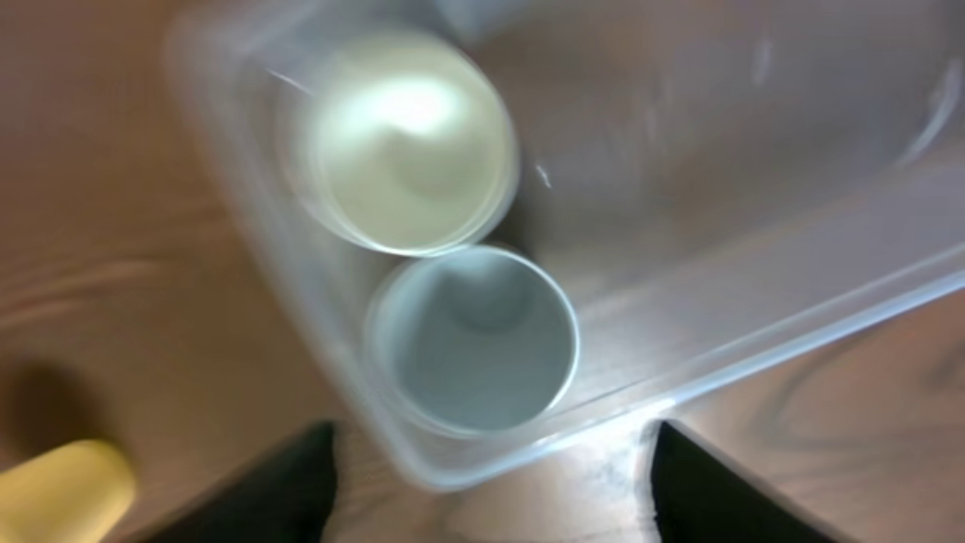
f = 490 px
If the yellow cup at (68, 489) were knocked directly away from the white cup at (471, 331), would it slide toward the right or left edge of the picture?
left
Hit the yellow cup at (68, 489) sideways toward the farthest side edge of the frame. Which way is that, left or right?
right
